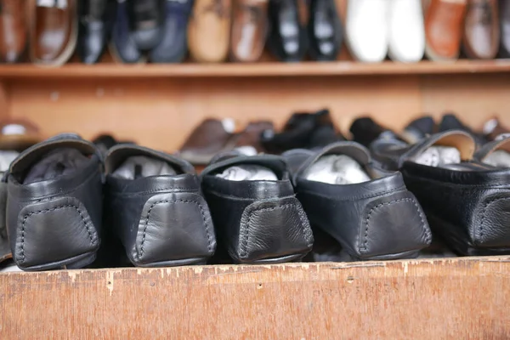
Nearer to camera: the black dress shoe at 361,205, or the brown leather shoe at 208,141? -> the black dress shoe
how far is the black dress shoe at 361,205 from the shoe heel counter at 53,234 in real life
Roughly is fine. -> 0.24 meters
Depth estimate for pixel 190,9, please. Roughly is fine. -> 0.95 meters
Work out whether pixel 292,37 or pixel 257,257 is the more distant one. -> pixel 292,37
